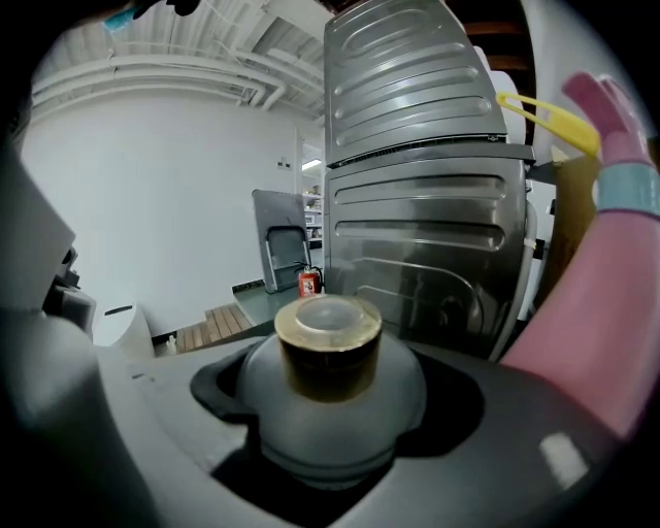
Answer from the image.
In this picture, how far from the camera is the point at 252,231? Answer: Approx. 1.67 metres.
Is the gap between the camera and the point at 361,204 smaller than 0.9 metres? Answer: Yes.
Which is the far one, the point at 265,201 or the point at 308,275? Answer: The point at 265,201.
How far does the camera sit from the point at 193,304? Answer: Approx. 1.29 metres.
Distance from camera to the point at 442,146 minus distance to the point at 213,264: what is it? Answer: Approx. -1.18 metres.
